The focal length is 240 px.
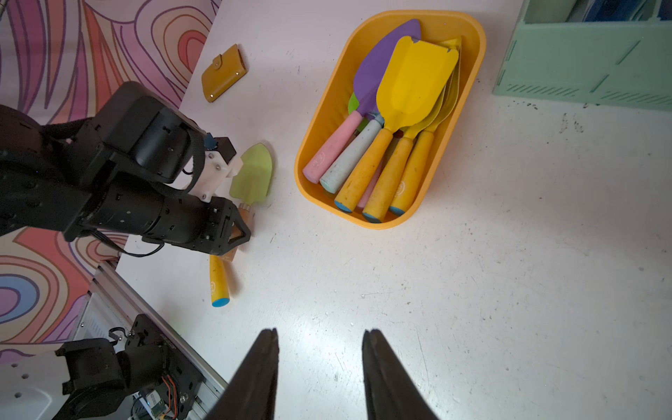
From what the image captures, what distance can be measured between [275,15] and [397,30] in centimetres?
32.4

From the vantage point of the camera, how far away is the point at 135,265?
508 mm

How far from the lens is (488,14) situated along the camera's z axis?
318mm

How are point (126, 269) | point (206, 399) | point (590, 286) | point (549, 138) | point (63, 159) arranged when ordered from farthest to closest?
point (126, 269), point (206, 399), point (549, 138), point (590, 286), point (63, 159)

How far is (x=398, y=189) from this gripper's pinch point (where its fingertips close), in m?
0.216

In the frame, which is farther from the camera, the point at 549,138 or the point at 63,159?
the point at 549,138

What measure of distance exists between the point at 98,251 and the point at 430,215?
72.5cm

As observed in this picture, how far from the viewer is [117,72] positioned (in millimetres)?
501

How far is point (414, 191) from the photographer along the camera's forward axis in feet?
0.912

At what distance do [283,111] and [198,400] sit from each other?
47.3cm

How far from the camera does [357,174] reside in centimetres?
27.9

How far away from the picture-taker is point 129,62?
1.681ft

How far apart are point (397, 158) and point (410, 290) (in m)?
0.151

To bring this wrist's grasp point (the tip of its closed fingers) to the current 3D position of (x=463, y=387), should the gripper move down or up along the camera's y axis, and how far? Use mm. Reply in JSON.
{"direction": "down", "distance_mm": 126}

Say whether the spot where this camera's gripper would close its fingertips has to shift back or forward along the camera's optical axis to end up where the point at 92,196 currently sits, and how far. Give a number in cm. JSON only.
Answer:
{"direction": "forward", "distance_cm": 10.2}

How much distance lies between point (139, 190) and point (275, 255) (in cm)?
19.8

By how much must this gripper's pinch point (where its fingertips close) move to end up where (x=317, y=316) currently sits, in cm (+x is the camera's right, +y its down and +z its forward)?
(-1.0, 8.8, 23.2)

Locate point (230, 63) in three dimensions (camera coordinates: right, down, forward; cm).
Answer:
(-19.5, -28.3, 49.0)

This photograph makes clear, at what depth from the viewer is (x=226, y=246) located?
0.324 metres

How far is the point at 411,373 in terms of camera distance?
271mm

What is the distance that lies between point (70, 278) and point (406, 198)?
28.67 inches

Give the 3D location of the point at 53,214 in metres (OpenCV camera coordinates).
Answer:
(-0.204, 0.003, 0.177)

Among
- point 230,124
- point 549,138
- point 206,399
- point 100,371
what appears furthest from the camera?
point 230,124

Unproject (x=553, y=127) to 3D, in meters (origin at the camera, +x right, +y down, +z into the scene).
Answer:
(0.258, -0.086, 0.264)

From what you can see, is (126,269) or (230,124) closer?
(230,124)

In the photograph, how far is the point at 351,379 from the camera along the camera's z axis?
29.5 centimetres
